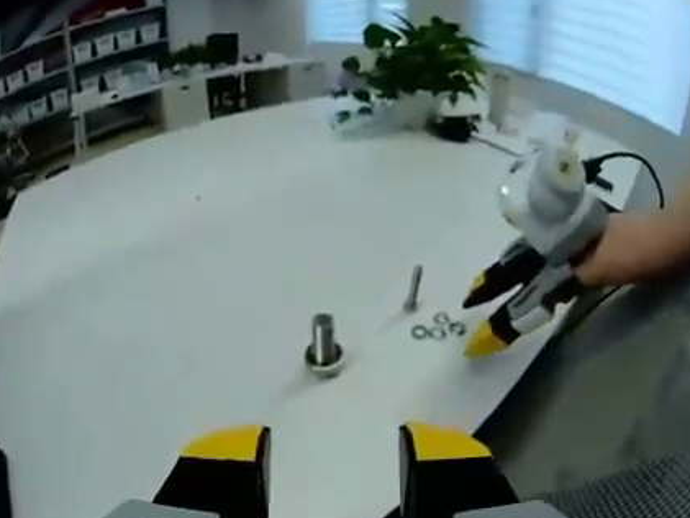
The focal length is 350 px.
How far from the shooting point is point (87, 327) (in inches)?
13.66

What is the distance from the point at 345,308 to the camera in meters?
0.394

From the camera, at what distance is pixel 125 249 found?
1.568ft

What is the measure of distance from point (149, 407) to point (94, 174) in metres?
0.806

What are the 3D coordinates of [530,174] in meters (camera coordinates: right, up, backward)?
(0.138, 0.064, -0.227)

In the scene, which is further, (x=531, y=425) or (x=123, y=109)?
(x=123, y=109)

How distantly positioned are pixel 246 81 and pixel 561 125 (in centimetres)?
336.0

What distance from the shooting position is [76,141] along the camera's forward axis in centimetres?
221.1

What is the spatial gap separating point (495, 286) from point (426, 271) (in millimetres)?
133

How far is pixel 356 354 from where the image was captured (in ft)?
1.124

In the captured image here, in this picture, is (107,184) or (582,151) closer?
(107,184)

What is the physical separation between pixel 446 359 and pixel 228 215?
41.4 cm

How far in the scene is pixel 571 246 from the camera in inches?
8.89

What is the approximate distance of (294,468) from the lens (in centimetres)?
24.5

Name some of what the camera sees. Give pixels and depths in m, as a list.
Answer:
- big white desk (194,251): 0.477 m
- green plant (423,51): 0.823 m

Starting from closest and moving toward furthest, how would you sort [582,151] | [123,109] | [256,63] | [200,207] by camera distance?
[200,207]
[582,151]
[256,63]
[123,109]

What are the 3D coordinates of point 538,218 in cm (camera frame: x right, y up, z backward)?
(14.1, 3.0, -22.4)

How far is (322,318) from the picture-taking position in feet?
0.960
